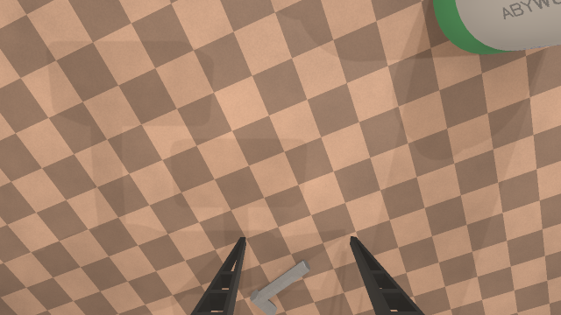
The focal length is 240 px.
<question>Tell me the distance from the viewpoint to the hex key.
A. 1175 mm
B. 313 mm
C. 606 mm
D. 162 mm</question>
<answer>D</answer>
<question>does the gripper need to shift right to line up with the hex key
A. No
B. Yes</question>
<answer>A</answer>
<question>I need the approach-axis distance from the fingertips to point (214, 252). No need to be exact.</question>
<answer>7 mm</answer>
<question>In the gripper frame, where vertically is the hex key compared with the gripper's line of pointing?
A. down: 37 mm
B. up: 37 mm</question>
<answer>A</answer>
